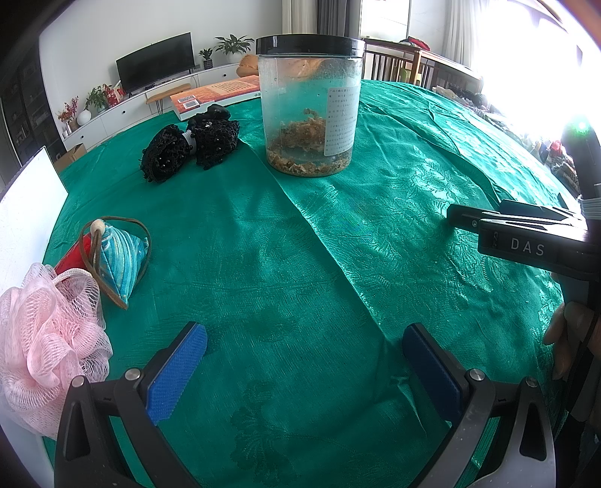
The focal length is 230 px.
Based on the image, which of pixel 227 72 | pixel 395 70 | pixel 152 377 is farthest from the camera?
pixel 227 72

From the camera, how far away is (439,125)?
1.004 feet

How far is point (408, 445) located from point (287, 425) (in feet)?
0.200

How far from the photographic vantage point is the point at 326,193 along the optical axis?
18.1 cm

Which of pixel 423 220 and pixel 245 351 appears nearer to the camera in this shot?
pixel 245 351

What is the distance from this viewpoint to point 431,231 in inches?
6.20

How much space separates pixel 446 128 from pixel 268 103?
1.096 ft

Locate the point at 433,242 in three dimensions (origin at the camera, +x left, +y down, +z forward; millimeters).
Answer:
(-94, -12, 150)

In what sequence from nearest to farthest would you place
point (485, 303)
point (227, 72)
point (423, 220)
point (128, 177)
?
point (485, 303)
point (423, 220)
point (128, 177)
point (227, 72)

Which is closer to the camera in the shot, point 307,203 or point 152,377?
point 152,377

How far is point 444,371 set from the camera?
67mm

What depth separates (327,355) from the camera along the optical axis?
4.25 inches

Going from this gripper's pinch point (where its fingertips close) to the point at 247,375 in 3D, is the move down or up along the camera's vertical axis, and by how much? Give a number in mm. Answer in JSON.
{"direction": "down", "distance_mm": 22}

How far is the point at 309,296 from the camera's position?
0.128 m

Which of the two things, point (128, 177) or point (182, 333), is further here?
point (128, 177)

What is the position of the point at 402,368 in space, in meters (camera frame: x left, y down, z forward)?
(-0.050, 0.056, 0.102)

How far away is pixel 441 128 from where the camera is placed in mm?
289

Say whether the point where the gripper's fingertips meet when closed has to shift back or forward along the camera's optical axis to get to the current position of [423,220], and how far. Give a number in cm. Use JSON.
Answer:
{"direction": "forward", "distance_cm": 3.4}

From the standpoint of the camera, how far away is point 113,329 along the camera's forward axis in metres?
0.109

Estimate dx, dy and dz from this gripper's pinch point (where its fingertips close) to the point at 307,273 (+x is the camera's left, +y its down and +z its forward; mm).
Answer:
(-2, -27, 6)

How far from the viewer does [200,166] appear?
21.0 cm

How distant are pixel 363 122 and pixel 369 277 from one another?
24.8 centimetres

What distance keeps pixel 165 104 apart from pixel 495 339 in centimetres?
282.9

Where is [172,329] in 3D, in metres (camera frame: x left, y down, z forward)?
(0.075, 0.040, 0.114)

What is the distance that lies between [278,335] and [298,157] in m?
0.143

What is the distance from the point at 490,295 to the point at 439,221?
72 mm

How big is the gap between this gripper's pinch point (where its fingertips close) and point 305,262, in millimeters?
35
